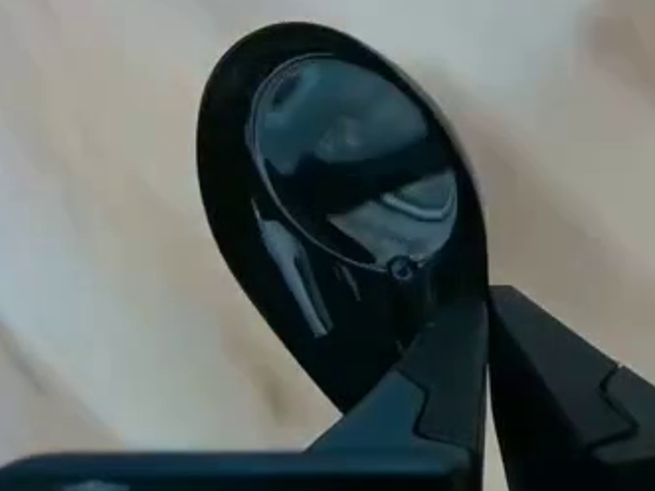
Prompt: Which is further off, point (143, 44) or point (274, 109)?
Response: point (143, 44)

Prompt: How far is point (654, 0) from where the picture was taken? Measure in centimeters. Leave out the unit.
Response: 13.5

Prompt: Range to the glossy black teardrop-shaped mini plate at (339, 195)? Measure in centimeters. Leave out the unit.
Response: 11.0

